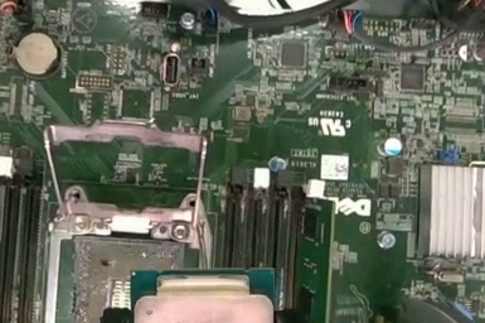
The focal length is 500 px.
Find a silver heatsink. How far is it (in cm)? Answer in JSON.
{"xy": [471, 205], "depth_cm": 22.5}
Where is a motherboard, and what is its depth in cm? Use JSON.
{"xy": [141, 135], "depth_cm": 24.0}
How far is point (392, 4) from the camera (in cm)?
25.4
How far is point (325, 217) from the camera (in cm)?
20.6
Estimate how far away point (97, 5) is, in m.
0.24
